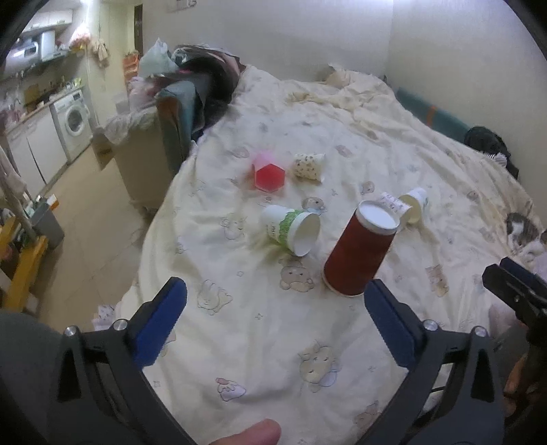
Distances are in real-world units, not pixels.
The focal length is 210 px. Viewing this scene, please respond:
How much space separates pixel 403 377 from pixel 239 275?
11.22 inches

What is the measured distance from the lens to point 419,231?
0.398 meters

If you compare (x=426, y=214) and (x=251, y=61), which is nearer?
(x=426, y=214)

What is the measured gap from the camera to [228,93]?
3.311ft

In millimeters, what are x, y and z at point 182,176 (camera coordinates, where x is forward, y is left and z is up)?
(389, 185, 87)

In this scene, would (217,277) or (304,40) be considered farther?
(304,40)

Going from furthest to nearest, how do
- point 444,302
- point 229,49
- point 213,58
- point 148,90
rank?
1. point 229,49
2. point 213,58
3. point 148,90
4. point 444,302

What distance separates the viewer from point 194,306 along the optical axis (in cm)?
23.6

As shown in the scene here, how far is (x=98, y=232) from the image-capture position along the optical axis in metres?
0.921

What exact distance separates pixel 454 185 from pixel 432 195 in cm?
18.6

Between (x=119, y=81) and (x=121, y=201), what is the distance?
9.170 feet

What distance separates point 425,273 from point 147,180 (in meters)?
1.042

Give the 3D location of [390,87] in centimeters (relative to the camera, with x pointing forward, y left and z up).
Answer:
(134.1, -99.1, 112.8)

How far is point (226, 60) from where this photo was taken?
1003 millimetres

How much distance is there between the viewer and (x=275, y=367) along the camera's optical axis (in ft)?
0.616

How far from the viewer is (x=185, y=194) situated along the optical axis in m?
0.362

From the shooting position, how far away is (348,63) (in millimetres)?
1307

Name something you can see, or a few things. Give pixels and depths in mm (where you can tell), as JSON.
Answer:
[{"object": "floor", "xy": [85, 212]}, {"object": "pink hexagonal cup", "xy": [268, 173], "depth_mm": 424}, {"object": "small patterned cup", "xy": [309, 166], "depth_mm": 457}, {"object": "green-banded white cup", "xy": [291, 229], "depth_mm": 300}, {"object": "dark red ribbed paper cup", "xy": [359, 252], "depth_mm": 248}, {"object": "cream bear-print bedspread", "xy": [274, 342], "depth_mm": 215}]
